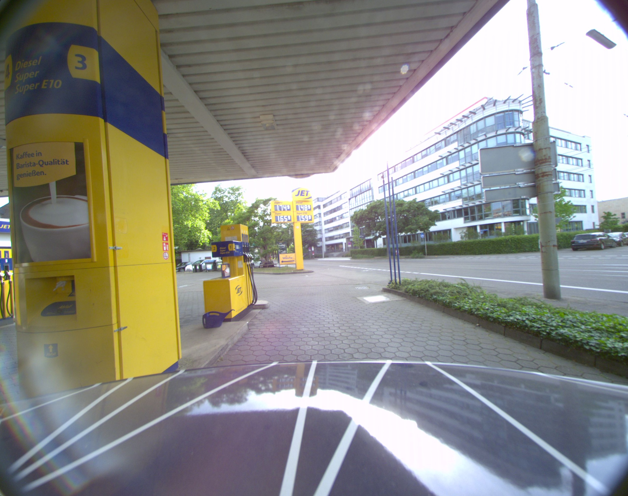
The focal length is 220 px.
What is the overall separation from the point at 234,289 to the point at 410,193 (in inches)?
1855

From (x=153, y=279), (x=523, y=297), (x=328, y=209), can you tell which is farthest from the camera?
(x=328, y=209)

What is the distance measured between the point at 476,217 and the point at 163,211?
146 ft

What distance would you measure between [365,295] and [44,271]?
27.0 feet

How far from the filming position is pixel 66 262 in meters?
1.78

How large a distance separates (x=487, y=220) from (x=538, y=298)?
31735 mm

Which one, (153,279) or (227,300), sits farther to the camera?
(227,300)

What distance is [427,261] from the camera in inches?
937

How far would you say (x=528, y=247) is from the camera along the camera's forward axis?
23556 millimetres

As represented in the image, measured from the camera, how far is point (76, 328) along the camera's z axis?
1.76 metres

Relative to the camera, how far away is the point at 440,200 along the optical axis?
38.9m

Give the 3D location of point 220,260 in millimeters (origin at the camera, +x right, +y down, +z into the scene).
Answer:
(-2148, 225, 5022)

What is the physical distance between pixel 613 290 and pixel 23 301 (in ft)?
43.3

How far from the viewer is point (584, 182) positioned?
44168 mm

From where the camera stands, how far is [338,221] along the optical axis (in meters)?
73.3

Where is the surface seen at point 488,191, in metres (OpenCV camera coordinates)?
(4.92, -1.66, 6.27)

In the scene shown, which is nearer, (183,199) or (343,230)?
(183,199)

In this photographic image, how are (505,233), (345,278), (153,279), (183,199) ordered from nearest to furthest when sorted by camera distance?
(153,279) < (345,278) < (505,233) < (183,199)

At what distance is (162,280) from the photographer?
8.52 ft

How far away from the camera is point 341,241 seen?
7268 cm

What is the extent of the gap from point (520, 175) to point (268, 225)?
23.1 m

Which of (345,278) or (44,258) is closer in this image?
(44,258)

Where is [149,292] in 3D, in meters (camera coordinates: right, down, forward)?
(-1.80, 0.46, 2.39)
